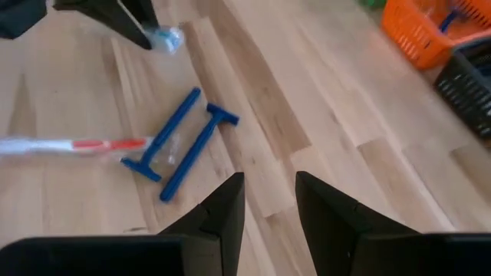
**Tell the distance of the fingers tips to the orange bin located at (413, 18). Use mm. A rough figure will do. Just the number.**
304

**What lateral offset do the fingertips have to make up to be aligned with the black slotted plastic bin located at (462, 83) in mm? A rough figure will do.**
right: 221

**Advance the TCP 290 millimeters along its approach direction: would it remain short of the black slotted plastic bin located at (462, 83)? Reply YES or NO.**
NO

